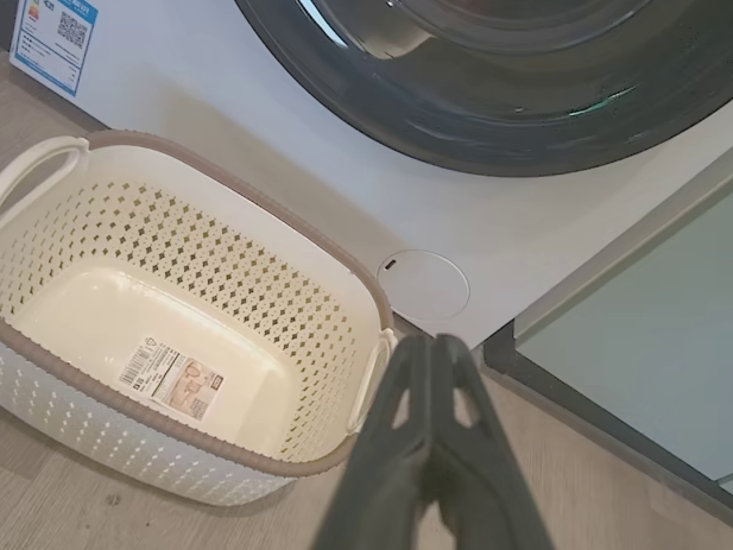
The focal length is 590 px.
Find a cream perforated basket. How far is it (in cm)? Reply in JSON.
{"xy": [184, 342], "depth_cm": 56.0}
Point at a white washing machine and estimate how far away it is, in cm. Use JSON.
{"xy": [465, 51], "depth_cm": 49.0}
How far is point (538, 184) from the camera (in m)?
0.575
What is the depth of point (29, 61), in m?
0.593
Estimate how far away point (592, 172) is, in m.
0.559
